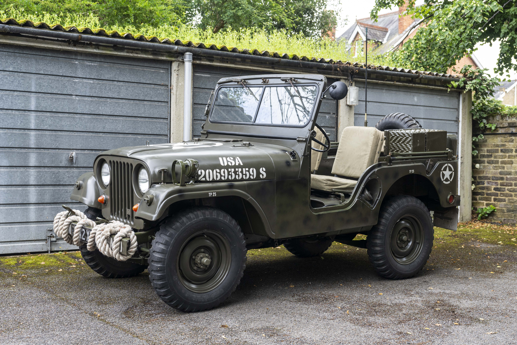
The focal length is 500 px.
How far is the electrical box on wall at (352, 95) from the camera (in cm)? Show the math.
Edge pixels: (352, 86), (352, 105)
Real size ≈ 34.3 cm
Size in pixels = 105 − 86 = 19 px
Distance from the camera = focal length × real size / size in pixels = 500 × 34.3 / 19 = 902.6 cm
